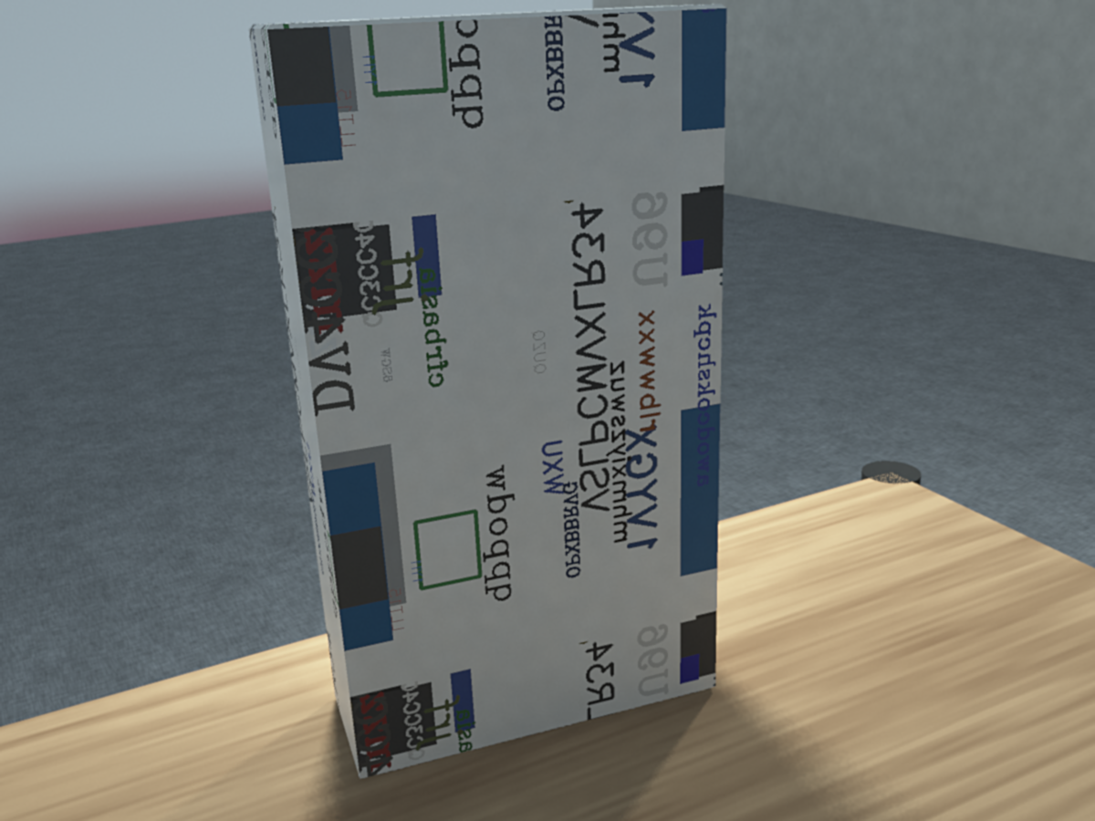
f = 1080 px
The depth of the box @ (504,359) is 228 millimetres.
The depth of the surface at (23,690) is 1303 millimetres.
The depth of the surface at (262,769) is 255 millimetres.
